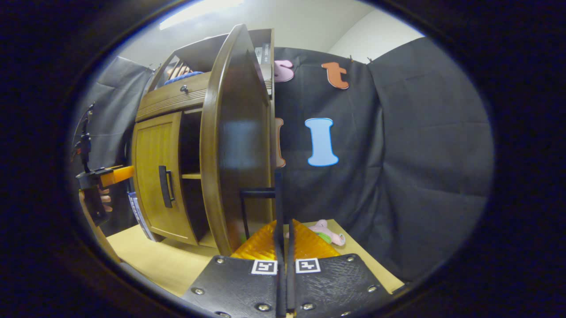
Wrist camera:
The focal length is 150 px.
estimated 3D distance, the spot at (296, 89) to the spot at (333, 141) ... 0.426 m
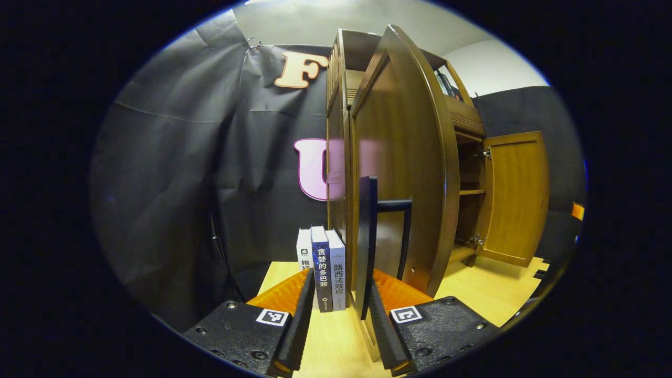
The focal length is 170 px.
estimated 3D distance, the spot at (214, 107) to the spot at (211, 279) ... 0.648 m
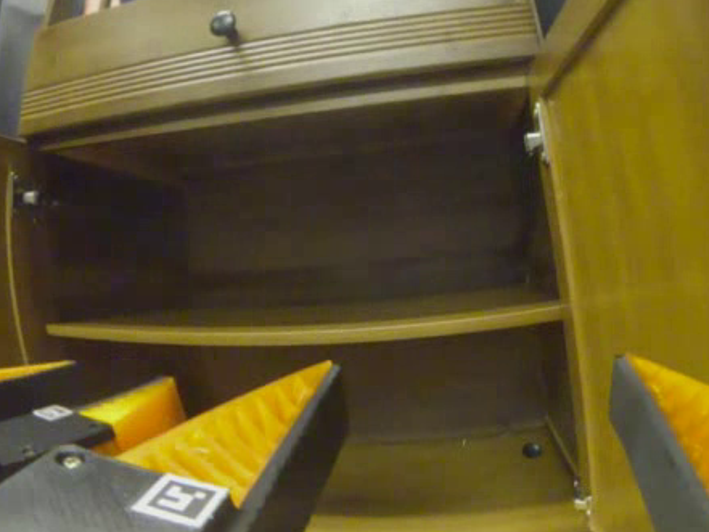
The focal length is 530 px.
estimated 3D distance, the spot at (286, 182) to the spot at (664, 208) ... 0.637 m
